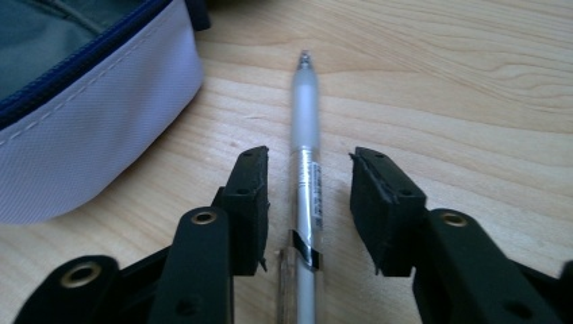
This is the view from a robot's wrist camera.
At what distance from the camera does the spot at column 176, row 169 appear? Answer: around 12 cm
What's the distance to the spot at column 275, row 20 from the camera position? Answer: around 16 cm
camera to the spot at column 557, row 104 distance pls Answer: around 13 cm
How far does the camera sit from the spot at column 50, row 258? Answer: around 10 cm
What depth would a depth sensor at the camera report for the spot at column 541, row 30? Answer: around 15 cm
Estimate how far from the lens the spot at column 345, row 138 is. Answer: around 12 cm
